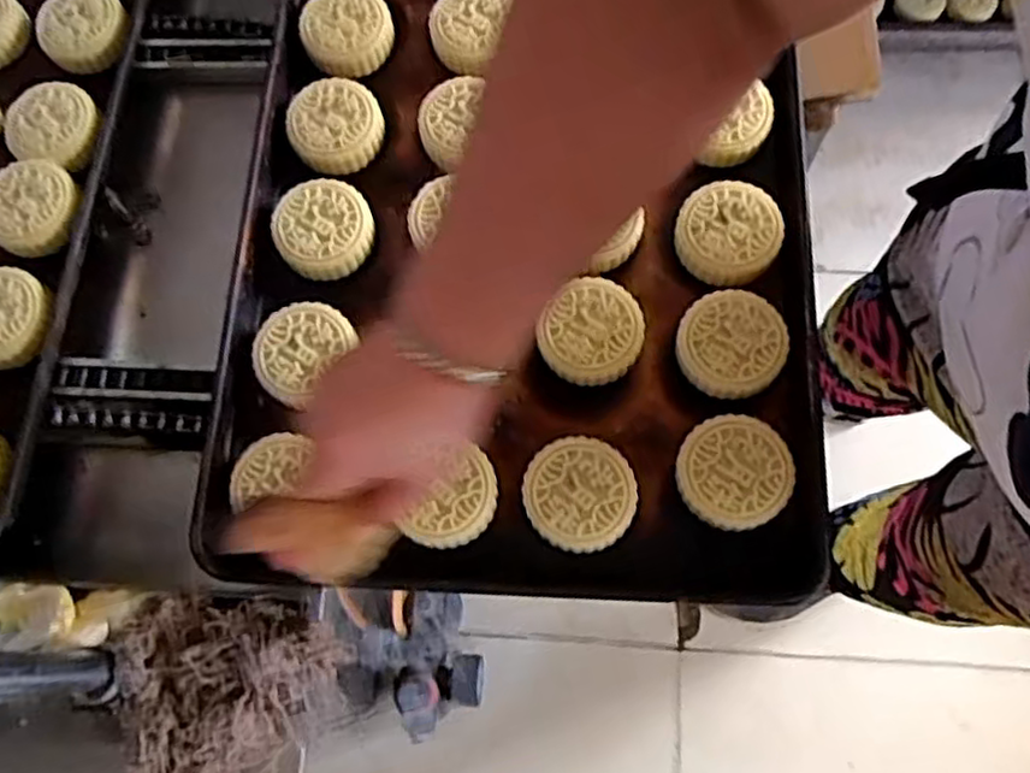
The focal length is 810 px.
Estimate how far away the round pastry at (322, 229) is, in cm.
58.7
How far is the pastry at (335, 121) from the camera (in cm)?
61.2
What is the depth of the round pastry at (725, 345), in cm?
53.8
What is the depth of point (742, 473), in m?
0.50
